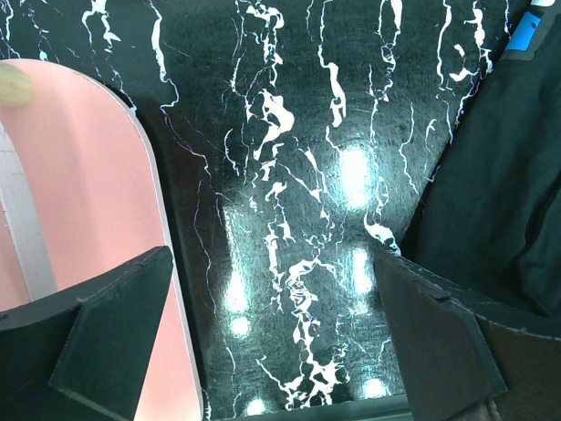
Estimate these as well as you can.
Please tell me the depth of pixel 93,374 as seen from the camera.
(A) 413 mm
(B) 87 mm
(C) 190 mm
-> (B) 87 mm
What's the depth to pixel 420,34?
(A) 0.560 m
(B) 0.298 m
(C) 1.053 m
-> (B) 0.298 m
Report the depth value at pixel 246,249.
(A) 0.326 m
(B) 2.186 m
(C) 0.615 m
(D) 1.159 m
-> (A) 0.326 m
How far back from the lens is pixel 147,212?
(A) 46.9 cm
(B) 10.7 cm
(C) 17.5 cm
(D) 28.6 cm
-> (D) 28.6 cm
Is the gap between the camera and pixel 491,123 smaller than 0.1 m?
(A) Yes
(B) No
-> (B) No
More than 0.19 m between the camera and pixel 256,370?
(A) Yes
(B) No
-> (A) Yes
